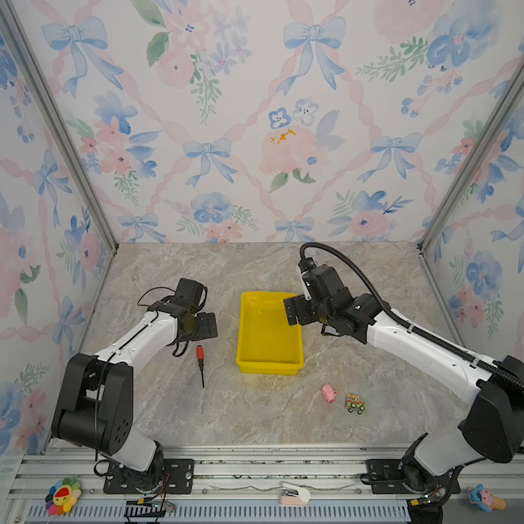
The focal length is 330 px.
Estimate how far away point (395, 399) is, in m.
0.870
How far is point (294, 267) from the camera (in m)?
1.166
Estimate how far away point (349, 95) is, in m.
0.855
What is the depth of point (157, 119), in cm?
90.5
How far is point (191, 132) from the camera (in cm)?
93.6
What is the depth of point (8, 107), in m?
0.735
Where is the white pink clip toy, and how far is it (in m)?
(291, 495), 0.715 m
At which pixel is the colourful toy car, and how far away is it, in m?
(353, 402), 0.840 m
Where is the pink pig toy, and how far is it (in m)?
(327, 391), 0.860 m
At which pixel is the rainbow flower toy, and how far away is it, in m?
(64, 494), 0.723 m
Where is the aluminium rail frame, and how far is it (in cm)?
(232, 484), 75.4 cm
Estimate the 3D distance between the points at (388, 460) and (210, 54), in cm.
106.3
